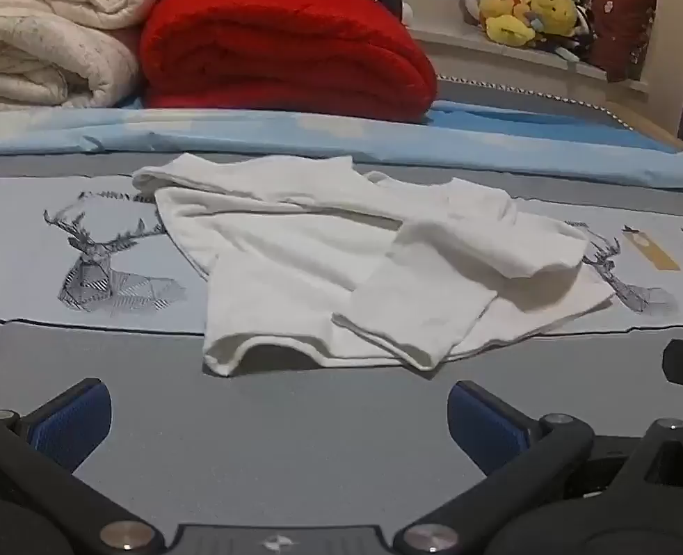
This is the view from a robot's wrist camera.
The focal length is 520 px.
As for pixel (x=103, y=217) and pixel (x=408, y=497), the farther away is pixel (x=103, y=217).
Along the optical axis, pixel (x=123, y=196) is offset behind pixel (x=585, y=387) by 7.1 inches.
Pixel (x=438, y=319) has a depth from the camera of 19.1 inches.
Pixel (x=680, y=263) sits 27.5 inches from the camera.
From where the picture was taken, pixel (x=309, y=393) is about 15.7 inches away.
